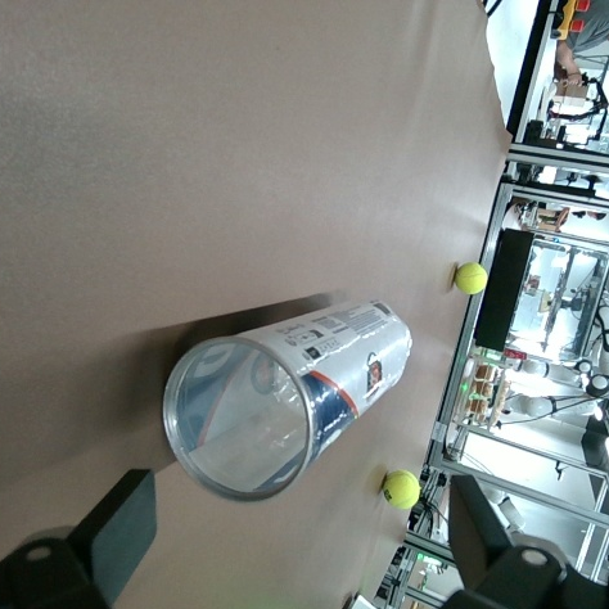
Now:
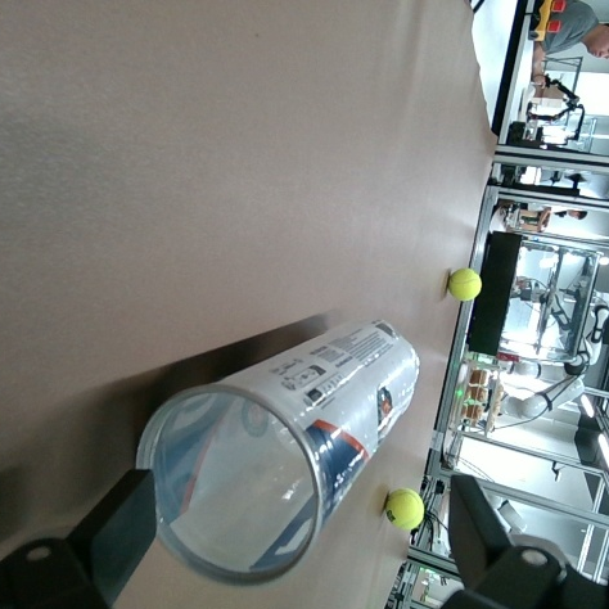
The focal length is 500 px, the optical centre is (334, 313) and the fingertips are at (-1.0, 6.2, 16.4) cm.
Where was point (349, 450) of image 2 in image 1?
[340, 403]
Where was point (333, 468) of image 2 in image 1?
[325, 417]
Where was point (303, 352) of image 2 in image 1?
[306, 320]
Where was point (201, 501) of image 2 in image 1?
[213, 438]
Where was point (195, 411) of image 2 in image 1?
[213, 364]
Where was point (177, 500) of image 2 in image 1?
[194, 434]
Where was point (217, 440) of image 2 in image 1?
[229, 393]
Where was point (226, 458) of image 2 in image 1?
[235, 409]
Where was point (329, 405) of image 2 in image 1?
[325, 362]
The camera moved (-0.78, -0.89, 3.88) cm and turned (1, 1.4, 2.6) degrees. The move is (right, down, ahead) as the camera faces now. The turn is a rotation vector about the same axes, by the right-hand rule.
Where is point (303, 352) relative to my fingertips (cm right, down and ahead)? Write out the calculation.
In image 1: (306, 320)
Lens distortion: small
Corrected for the turn = (306, 320) rotated by (-1, -1.4, -2.6) degrees = (294, 330)
Parallax in y = 330 - 352 = -22 px
Pixels from centre = 330 - 313 = 17 px
Depth = (focal length * move down - pixels from centre * move ahead) / parallax = (500 * (-0.89) - 17 * 3.88) / (-22) = (-445 - 65.96) / (-22) = -510.96 / (-22) = 23.2 cm
Right of the camera = (x - centre x) * depth / focal length = (303 - 334) * 23.2 / 500 = -1.4 cm
Down from the camera = (y - centre y) * depth / focal length = (352 - 313) * 23.2 / 500 = 1.8 cm
Offset = (right, down, depth) - fingertips = (-1.4, 1.8, 23.2) - (-1.0, 6.2, 16.4) = (-0.4, -4.4, 6.8) cm
If I closed now, would that point be between the fingertips? no
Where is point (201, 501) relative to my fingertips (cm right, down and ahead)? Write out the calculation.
In image 1: (213, 438)
Lens distortion: small
Corrected for the turn = (213, 438) rotated by (-1, -1.4, -2.6) degrees = (205, 454)
Parallax in y = 454 - 501 = -47 px
Pixels from centre = 454 - 313 = 141 px
Depth = (focal length * move down - pixels from centre * move ahead) / parallax = (500 * (-0.89) - 141 * 3.88) / (-47) = (-445 - 547.08) / (-47) = -992.08 / (-47) = 21.1 cm
Right of the camera = (x - centre x) * depth / focal length = (201 - 334) * 21.1 / 500 = -5.6 cm
Down from the camera = (y - centre y) * depth / focal length = (501 - 313) * 21.1 / 500 = 7.9 cm
Offset = (right, down, depth) - fingertips = (-5.6, 7.9, 21.1) - (-1.0, 6.2, 16.4) = (-4.6, 1.7, 4.7) cm
If I closed now, would that point be between the fingertips? no
